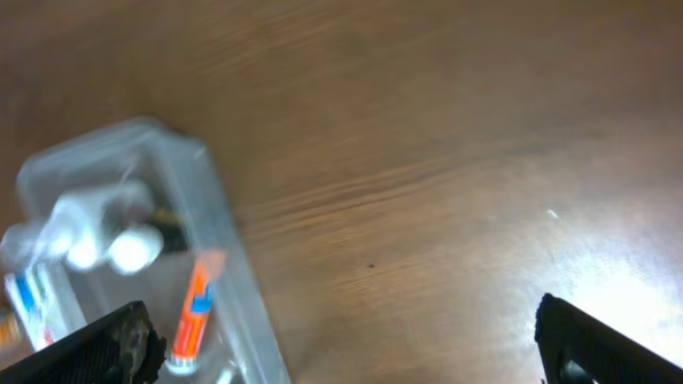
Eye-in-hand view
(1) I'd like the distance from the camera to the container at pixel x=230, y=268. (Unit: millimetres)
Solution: In camera coordinates, the container at pixel x=230, y=268 has a depth of 396 millimetres.
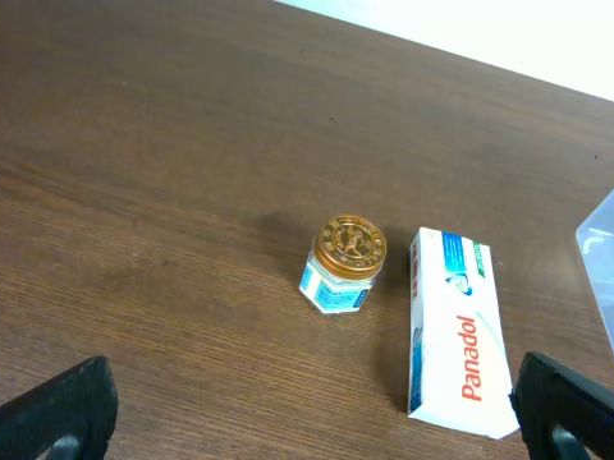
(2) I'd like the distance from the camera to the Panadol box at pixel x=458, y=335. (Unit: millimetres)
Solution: In camera coordinates, the Panadol box at pixel x=458, y=335 has a depth of 226 millimetres.
